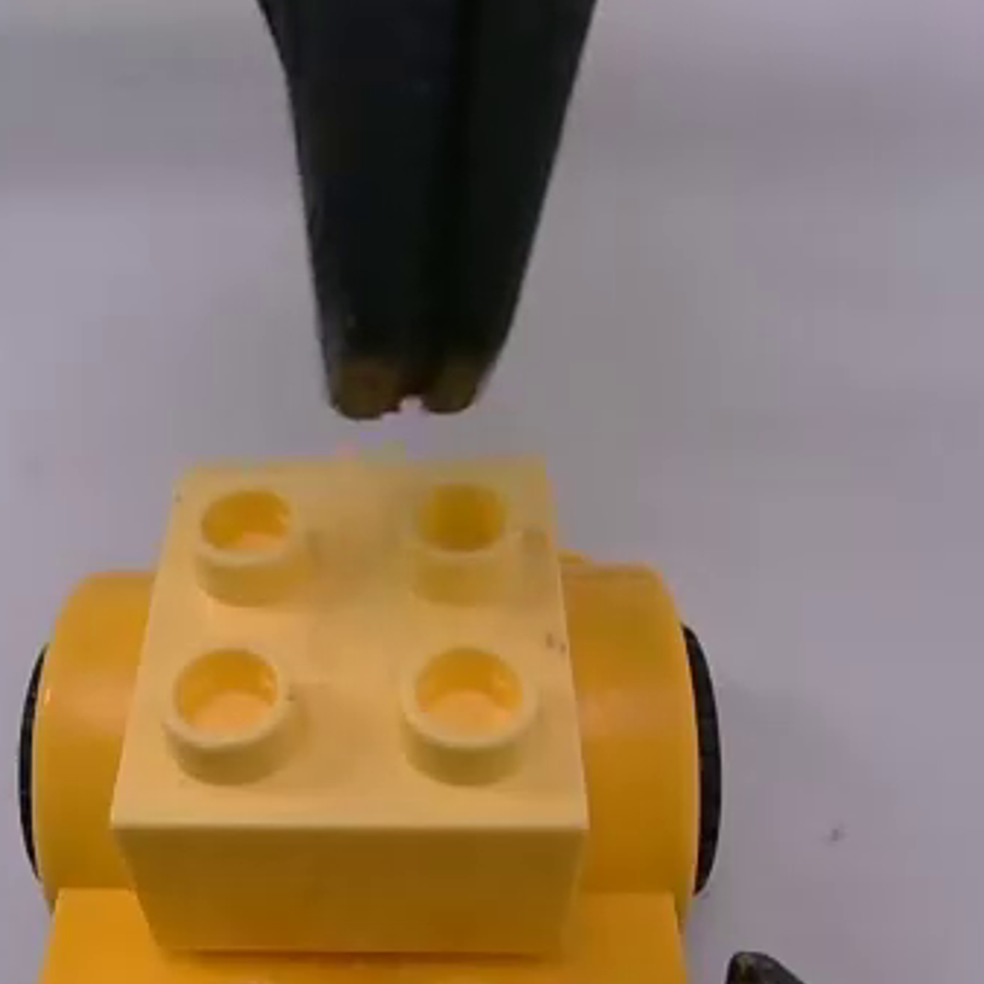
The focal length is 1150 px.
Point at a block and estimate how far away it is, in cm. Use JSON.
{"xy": [351, 772], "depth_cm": 7.6}
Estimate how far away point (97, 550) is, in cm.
15.8
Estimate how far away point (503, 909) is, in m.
0.080
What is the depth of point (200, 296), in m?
0.202
